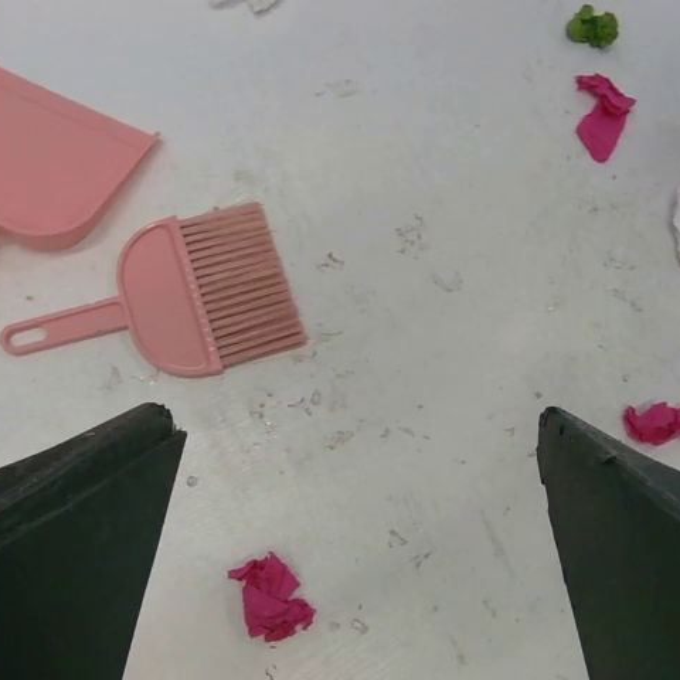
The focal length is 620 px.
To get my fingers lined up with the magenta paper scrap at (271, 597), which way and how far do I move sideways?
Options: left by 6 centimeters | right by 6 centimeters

left by 6 centimeters

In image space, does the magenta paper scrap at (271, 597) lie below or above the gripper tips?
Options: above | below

below

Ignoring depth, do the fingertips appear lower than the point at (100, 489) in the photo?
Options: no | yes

no

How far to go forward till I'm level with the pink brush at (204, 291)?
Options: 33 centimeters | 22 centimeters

22 centimeters

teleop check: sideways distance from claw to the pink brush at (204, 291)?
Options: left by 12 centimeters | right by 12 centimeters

left by 12 centimeters

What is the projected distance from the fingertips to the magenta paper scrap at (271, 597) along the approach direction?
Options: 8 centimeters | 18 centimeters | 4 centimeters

4 centimeters

